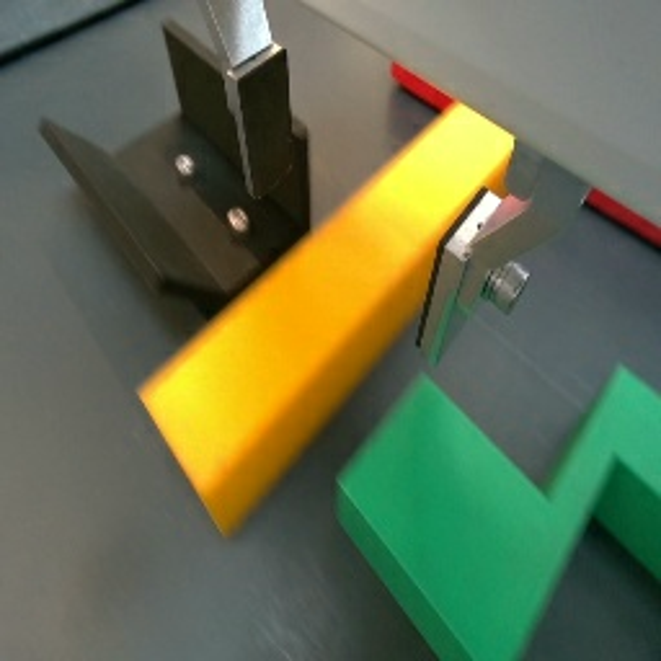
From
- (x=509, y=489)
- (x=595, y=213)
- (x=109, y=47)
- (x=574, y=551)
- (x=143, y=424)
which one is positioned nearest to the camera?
(x=509, y=489)

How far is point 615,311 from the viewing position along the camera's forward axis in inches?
7.76

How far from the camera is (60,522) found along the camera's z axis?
15.5cm

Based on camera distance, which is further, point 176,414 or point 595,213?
point 595,213

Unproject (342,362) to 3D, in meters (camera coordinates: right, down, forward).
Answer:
(0.007, 0.009, 0.157)

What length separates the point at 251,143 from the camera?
151 mm

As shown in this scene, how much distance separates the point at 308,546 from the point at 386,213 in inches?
4.24

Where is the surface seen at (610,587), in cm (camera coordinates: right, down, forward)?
(10.3, 6.9, 14.3)

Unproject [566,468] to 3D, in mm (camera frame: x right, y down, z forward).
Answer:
(80, 34, 132)

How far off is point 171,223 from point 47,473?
10.8 cm

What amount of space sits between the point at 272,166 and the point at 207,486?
0.095 metres

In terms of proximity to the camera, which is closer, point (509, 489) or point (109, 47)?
point (509, 489)

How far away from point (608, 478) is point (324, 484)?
10.2cm

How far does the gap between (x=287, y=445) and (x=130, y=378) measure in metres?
0.082

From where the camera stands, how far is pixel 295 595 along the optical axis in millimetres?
143

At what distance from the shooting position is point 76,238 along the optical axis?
0.735 feet

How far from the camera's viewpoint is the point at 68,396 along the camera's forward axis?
0.590 feet

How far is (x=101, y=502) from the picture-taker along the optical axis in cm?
15.9

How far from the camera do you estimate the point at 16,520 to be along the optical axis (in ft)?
0.512

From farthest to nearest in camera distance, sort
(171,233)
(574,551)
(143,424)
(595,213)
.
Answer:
1. (595,213)
2. (171,233)
3. (143,424)
4. (574,551)

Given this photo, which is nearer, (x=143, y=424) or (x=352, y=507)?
(x=352, y=507)

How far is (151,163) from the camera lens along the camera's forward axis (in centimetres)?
24.1
